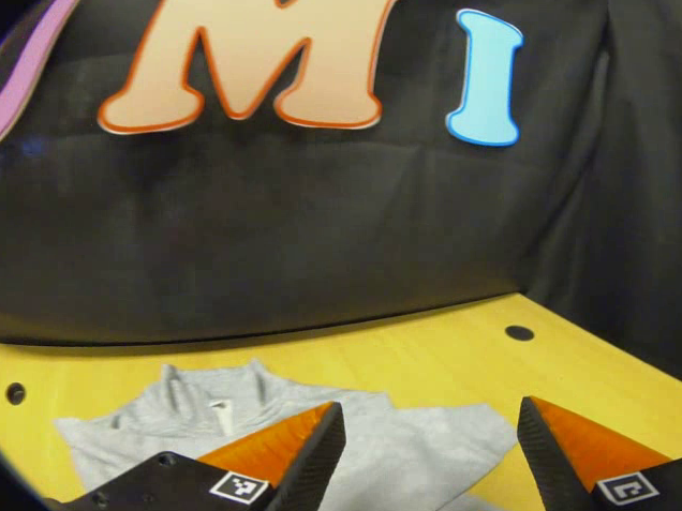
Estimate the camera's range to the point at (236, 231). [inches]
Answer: 15.9 inches.
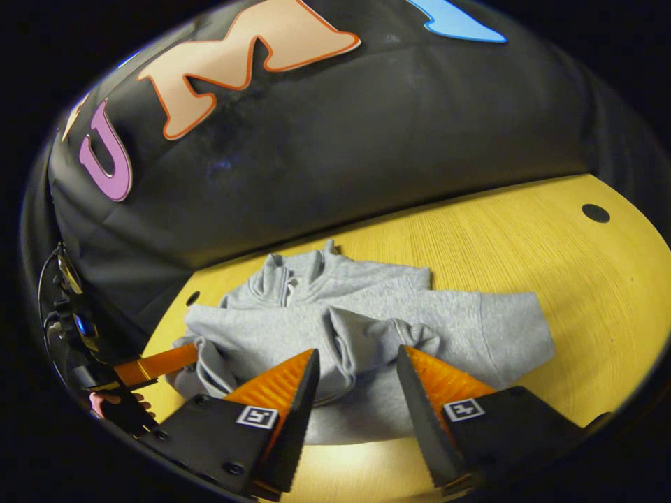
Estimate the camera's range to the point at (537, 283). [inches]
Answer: 6.3 inches.
